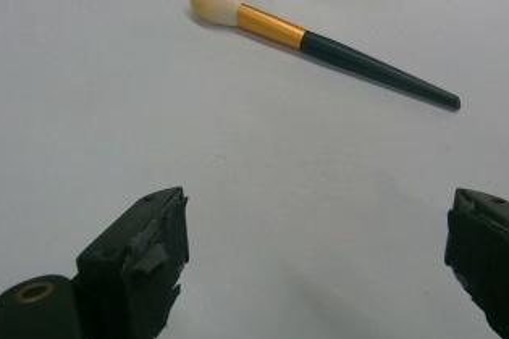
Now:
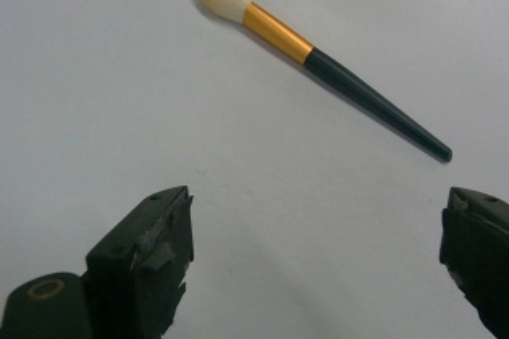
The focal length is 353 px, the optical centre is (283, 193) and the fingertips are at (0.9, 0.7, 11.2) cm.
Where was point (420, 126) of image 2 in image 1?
[423, 81]
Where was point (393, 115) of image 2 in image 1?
[394, 76]
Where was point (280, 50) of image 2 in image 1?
[276, 41]
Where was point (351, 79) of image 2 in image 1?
[347, 52]
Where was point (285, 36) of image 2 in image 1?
[278, 26]
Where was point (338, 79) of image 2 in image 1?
[335, 55]
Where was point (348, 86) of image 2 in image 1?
[345, 59]
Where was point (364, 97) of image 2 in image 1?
[363, 66]
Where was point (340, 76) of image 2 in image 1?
[335, 51]
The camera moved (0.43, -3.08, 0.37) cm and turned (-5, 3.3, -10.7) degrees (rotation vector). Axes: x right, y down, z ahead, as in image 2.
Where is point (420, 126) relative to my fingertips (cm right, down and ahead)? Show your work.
Same point in image 1: (423, 81)
Lens distortion: small
Corrected for the turn = (423, 81) rotated by (5, -3.3, 10.7) degrees = (425, 76)
Shift in y = 76 - 126 = -50 px
Pixels from centre = 76 - 193 = -117 px
Depth = (focal length * move down - pixels from centre * move ahead) / shift = (353 * (-3.08) - (-117) * 0.37) / (-50) = (-1087.24 - (-43.29)) / (-50) = -1043.95 / (-50) = 20.9 cm
Right of the camera = (x - centre x) * depth / focal length = (420 - 283) * 20.9 / 353 = 8.1 cm
Down from the camera = (y - centre y) * depth / focal length = (126 - 193) * 20.9 / 353 = -4.0 cm
From the fingertips = (right, down, depth) - fingertips = (8.1, -4.0, 20.9) - (0.9, 0.7, 11.2) = (7.2, -4.7, 9.7) cm
Would closing now pinch that exact spot? no
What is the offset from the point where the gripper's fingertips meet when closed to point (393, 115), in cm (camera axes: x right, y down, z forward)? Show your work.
Same point in image 1: (394, 76)
Lens distortion: small
Corrected for the turn = (394, 76) rotated by (5, -3.3, 10.7) degrees = (398, 65)
Shift in y = 65 - 115 = -50 px
Pixels from centre = 65 - 193 = -128 px
Depth = (focal length * move down - pixels from centre * move ahead) / shift = (353 * (-3.08) - (-128) * 0.37) / (-50) = (-1087.24 - (-47.36)) / (-50) = -1039.88 / (-50) = 20.8 cm
Right of the camera = (x - centre x) * depth / focal length = (393 - 283) * 20.8 / 353 = 6.5 cm
Down from the camera = (y - centre y) * depth / focal length = (115 - 193) * 20.8 / 353 = -4.6 cm
From the fingertips = (right, down, depth) - fingertips = (6.5, -4.6, 20.8) - (0.9, 0.7, 11.2) = (5.6, -5.3, 9.6) cm
Would closing now pinch that exact spot? no
